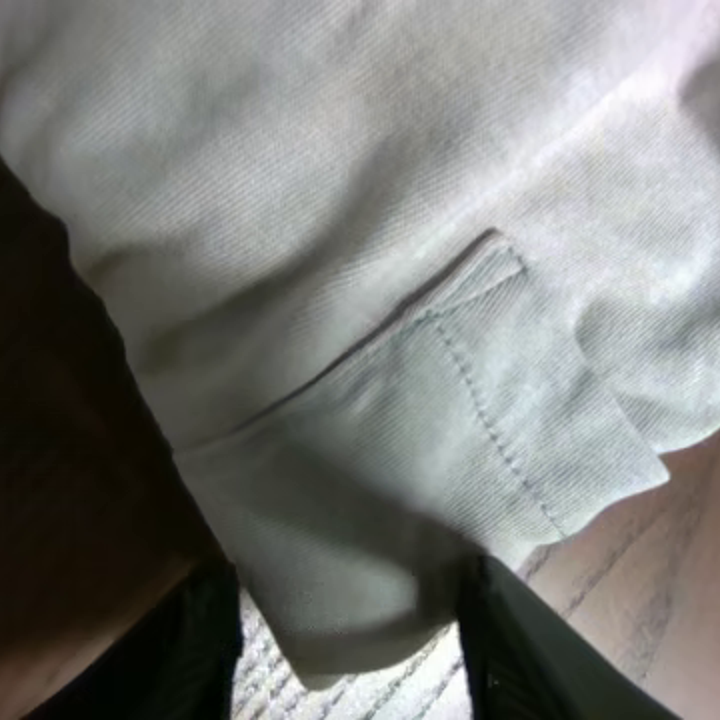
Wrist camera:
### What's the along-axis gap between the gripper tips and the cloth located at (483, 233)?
0.8 cm

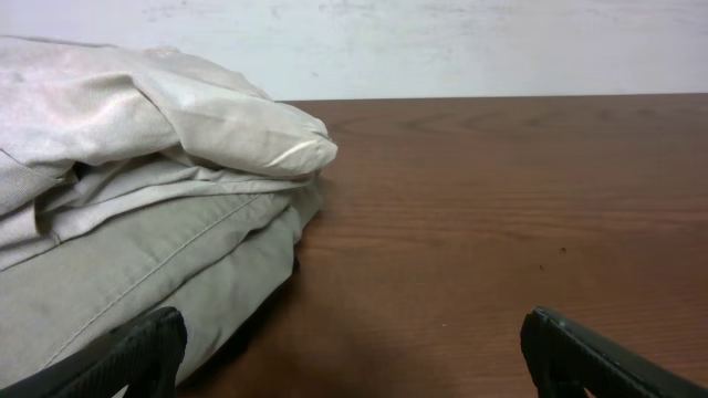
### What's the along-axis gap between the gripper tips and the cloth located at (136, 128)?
9.6 cm

